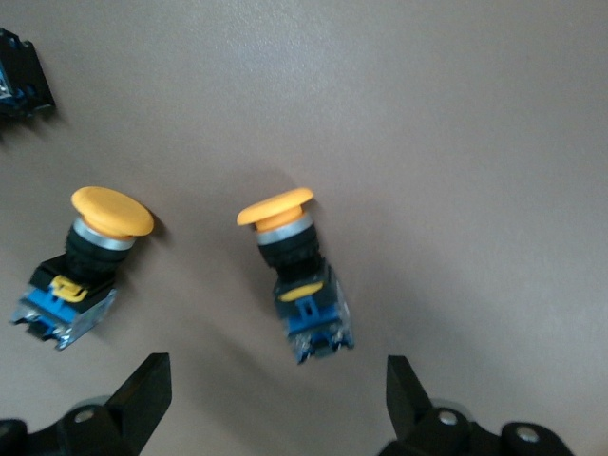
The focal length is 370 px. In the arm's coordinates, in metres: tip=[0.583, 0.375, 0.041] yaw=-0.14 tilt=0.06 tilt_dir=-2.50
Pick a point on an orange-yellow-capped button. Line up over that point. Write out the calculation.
Orange-yellow-capped button: at (108, 211)
Going straight down, the gripper lands at: (285, 348)
Offset right in the image: about -0.082 m
Offset up in the image: about 0.067 m
Image right, in the arm's axes = (cos(yaw), sin(yaw)) = (cos(-0.14), sin(-0.14)) = (0.990, -0.140)
Image up, in the arm's axes = (-sin(yaw), cos(yaw)) = (0.140, 0.990)
Move = offset right * image right + offset up * image up = -0.082 * (0.990, -0.140) + 0.067 * (0.140, 0.990) = (-0.072, 0.078) m
New position = tip + move = (0.583, 0.375) + (-0.072, 0.078) = (0.511, 0.453) m
Distance to move = sqrt((-0.072)^2 + 0.078^2) = 0.106 m
Lined up to begin with (within 0.02 m)? 0.106 >= 0.02, so no
